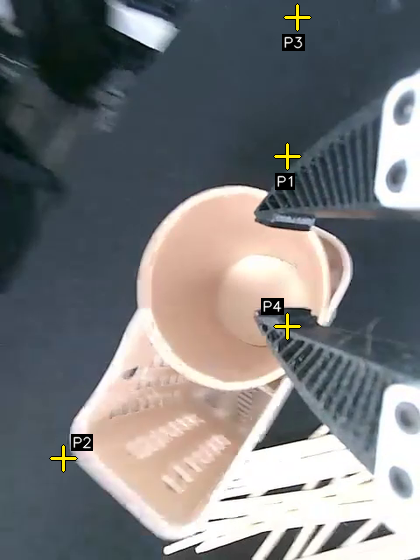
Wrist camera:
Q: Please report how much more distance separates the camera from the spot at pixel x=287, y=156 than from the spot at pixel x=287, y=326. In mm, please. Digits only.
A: 218
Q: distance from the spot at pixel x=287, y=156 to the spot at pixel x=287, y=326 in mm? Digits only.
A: 254
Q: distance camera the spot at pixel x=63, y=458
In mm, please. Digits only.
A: 339
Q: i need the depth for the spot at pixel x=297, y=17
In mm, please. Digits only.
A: 349
